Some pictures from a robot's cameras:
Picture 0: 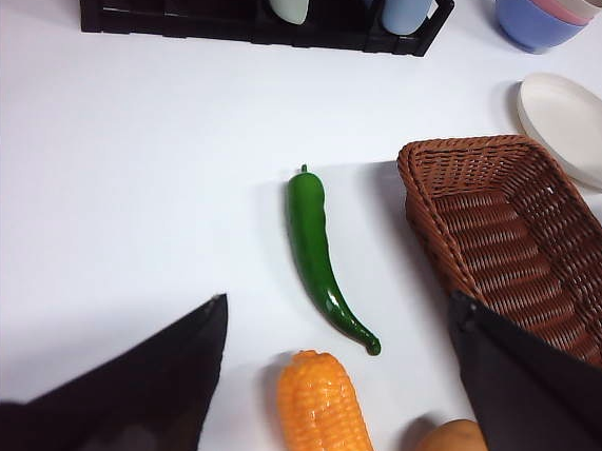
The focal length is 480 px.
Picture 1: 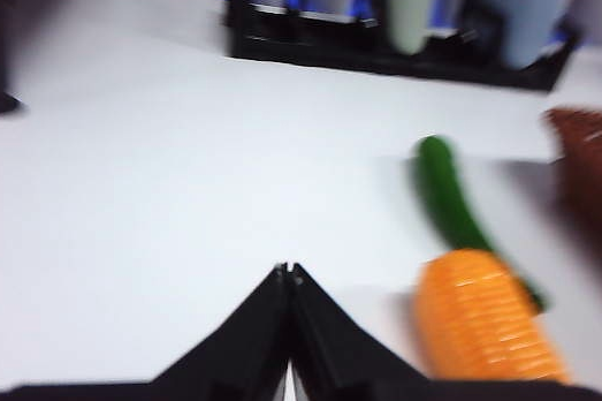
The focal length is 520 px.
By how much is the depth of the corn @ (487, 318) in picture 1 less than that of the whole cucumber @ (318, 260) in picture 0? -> 14.7 centimeters
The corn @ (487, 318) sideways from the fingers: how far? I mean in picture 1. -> right: 8.8 centimeters
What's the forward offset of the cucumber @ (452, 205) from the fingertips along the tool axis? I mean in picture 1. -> about 21.0 centimeters
